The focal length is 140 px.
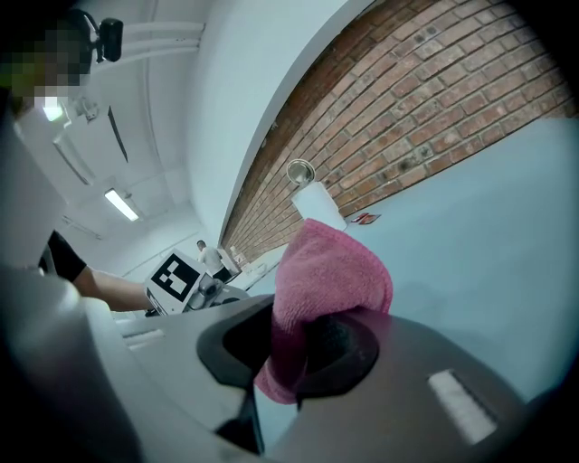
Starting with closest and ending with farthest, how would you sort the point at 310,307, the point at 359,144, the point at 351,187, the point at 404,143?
1. the point at 310,307
2. the point at 404,143
3. the point at 359,144
4. the point at 351,187

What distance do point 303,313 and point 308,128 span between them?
768mm

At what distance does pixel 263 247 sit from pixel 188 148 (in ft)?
6.531

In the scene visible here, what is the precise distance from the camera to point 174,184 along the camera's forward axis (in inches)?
104.79

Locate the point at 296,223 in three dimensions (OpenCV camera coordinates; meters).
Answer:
(0.028, -0.034, 1.007)

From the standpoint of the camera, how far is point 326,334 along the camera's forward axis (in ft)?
0.227

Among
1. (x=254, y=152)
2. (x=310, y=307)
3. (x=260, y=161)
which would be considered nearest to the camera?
(x=310, y=307)

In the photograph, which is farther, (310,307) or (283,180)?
(283,180)

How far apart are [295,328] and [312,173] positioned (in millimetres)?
577

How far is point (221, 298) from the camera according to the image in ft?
0.627

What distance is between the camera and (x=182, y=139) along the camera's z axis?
1788 mm

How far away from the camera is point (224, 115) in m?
0.757

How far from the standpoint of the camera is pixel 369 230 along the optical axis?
0.361 metres

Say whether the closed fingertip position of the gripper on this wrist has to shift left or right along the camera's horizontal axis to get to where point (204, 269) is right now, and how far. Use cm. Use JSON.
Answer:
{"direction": "left", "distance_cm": 12.7}

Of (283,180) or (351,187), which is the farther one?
(283,180)

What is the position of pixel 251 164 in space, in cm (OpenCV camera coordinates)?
(-31.5, -50.2, 98.2)

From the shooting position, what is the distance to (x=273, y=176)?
93.6cm

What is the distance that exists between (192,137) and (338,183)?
6.581ft

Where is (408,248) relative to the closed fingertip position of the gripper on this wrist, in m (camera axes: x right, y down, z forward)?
(0.203, -0.020, 0.082)

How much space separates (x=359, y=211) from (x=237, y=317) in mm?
661

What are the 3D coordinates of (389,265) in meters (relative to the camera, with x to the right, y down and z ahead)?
(0.156, 0.060, 0.189)

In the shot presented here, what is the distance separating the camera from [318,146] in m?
0.611

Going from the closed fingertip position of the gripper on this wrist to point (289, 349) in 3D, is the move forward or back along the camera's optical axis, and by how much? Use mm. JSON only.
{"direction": "back", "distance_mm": 30}

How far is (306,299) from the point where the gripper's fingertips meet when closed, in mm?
35

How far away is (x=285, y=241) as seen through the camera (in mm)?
1234

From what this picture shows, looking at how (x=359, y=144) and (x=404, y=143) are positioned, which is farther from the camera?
(x=359, y=144)

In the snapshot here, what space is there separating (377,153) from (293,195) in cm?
55.8
